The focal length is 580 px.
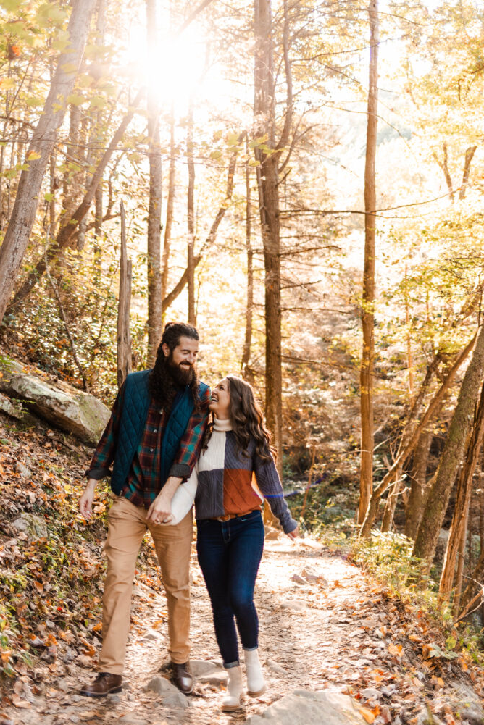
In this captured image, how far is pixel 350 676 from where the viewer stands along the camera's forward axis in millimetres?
4176

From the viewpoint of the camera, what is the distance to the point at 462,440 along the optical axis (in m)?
7.20

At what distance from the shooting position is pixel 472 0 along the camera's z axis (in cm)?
1220

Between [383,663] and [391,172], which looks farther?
[391,172]

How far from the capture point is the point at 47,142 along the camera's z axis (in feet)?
18.2

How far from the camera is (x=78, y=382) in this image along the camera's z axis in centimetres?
926

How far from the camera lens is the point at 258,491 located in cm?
365

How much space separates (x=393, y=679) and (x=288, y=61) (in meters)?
9.75

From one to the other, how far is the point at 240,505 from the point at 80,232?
11.1 metres

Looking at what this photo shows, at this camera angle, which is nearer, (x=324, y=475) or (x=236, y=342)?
(x=236, y=342)

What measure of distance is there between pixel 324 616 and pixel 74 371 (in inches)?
219

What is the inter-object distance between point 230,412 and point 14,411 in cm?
443

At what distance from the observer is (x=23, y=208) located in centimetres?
563

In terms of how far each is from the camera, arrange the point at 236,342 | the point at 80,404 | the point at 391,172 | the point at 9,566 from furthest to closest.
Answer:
1. the point at 391,172
2. the point at 236,342
3. the point at 80,404
4. the point at 9,566

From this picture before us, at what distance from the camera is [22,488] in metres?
5.23

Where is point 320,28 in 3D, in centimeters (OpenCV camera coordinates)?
(140, -597, 1033)

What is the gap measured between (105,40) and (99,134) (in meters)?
10.0

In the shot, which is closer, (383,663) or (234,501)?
(234,501)

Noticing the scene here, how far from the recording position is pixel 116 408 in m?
3.71

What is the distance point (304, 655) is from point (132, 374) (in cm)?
290

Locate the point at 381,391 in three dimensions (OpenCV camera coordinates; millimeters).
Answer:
(3975, 826, 16431)

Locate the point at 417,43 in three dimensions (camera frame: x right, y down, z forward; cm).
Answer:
(332, -604, 1093)

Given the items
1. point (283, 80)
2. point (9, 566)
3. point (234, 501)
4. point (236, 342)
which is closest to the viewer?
point (234, 501)
